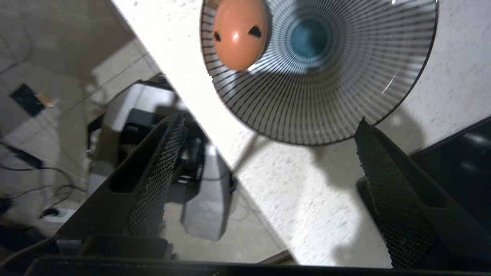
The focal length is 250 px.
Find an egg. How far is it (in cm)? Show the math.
Pixel: (239, 34)
Edges: (212, 35), (267, 35)
Apparent size = 267 - 212 = 55 px
Physical size ~ 4.1 cm
Depth = focal length * physical size / apparent size = 250 * 4.1 / 55 = 18.6 cm
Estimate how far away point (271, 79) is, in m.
0.23
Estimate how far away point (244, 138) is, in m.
0.25
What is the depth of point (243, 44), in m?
0.18
